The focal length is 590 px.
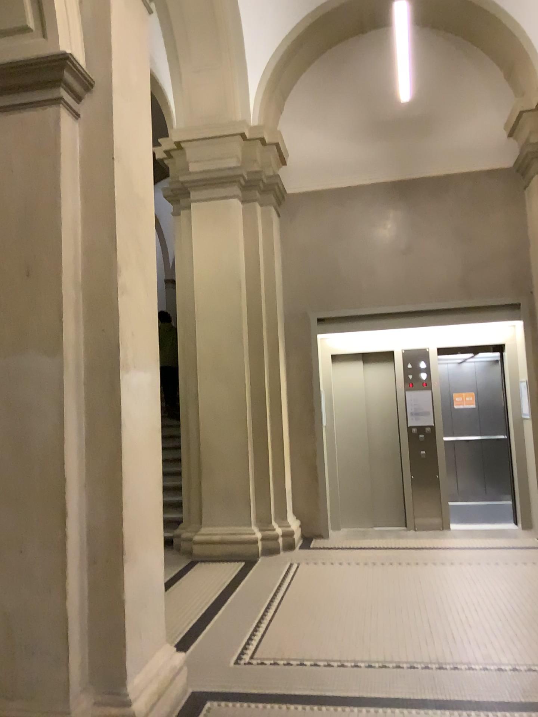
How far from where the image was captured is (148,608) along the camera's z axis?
301cm

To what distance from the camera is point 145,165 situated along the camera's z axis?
11.1 ft

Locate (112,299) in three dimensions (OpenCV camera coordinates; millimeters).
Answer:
(-759, -249, 2898)

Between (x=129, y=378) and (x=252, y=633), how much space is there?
213 centimetres

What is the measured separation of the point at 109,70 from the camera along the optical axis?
10.1 ft

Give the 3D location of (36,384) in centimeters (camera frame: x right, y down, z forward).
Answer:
(-107, 15, 274)

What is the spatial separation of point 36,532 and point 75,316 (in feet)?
3.26

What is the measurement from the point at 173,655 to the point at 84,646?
754 millimetres

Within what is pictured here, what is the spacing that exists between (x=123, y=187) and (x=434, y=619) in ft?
11.3

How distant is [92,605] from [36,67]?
255 centimetres

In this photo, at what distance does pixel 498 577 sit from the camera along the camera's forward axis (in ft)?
15.4

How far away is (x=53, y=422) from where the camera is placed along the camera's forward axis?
8.85ft

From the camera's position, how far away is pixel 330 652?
3654mm

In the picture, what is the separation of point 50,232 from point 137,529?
1.52 m

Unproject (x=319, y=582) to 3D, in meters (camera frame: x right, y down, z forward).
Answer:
(0.43, 1.94, 4.97)

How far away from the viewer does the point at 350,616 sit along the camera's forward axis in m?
4.24

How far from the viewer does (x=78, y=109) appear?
287cm

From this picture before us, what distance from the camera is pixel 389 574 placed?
196 inches
